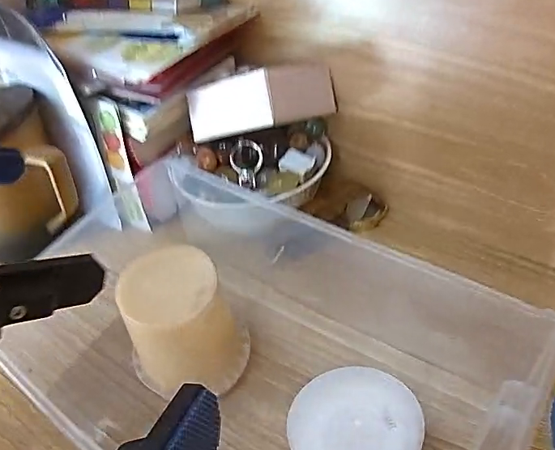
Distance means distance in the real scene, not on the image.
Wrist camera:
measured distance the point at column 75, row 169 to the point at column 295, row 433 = 0.262 metres
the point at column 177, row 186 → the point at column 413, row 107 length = 0.162 metres
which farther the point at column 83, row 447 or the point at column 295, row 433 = The point at column 295, row 433
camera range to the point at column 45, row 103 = 0.333 metres
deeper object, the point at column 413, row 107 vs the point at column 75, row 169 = The point at column 75, row 169
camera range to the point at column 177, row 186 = 0.325 metres
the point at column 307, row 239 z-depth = 0.267 metres
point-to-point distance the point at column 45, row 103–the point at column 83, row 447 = 0.252 metres
